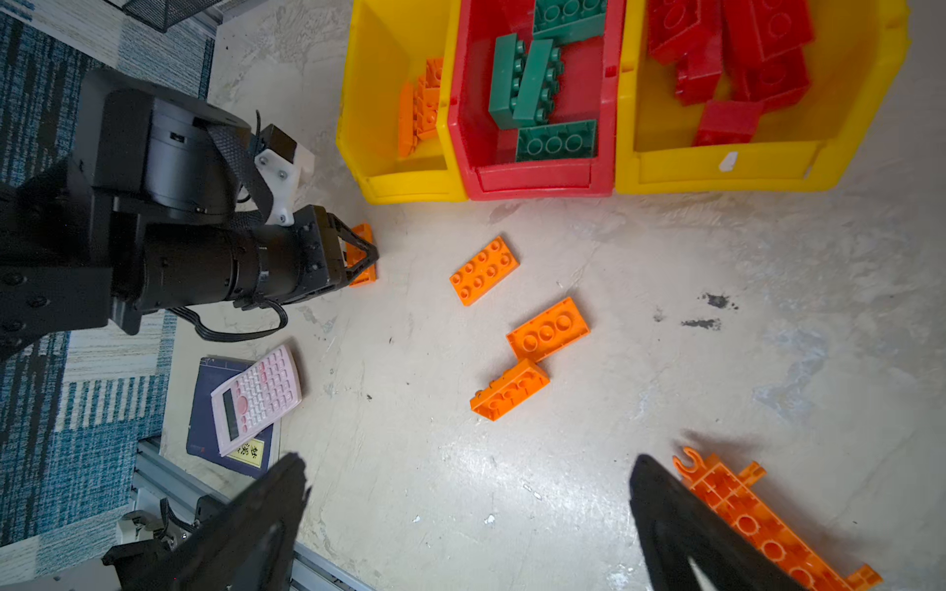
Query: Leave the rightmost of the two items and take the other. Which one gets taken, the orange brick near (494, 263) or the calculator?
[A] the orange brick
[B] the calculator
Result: B
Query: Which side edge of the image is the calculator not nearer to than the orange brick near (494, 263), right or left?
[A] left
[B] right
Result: B
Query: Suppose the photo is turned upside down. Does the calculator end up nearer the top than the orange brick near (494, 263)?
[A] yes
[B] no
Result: A
